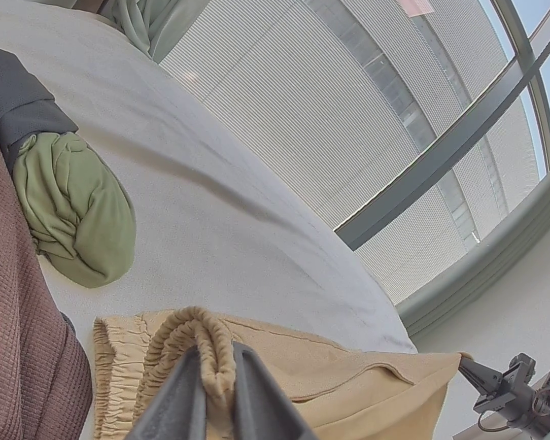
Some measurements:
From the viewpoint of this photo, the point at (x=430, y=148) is 136.5cm away.
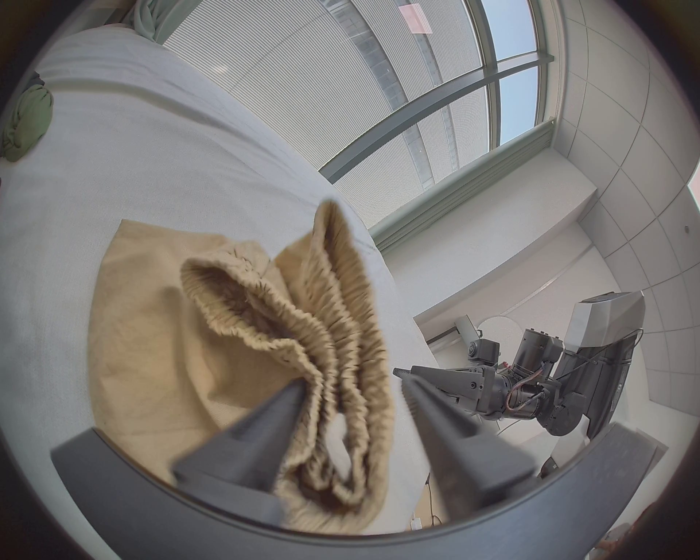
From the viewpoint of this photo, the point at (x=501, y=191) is 157.4cm away.
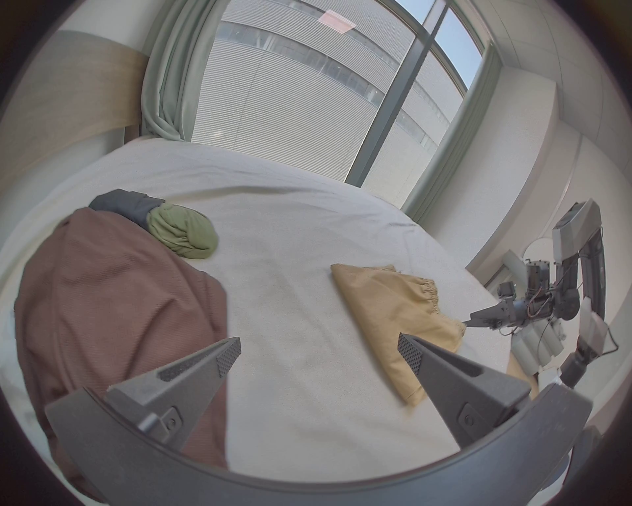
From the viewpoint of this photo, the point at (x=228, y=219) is 34.0cm away.
